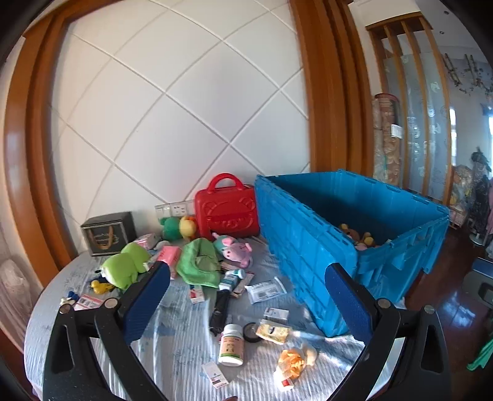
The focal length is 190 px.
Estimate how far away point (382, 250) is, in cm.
20.9
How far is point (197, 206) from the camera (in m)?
0.79
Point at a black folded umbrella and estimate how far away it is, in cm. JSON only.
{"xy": [220, 308], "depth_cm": 46.1}
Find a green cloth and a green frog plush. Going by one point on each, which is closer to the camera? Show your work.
Green cloth: at (198, 262), depth: about 62.6 cm
Green frog plush: at (126, 265), depth: about 55.1 cm
Depths: 55.1 < 62.6
Answer: green frog plush
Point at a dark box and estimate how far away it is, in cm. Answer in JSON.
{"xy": [107, 233], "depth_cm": 71.8}
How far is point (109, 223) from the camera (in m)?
0.71
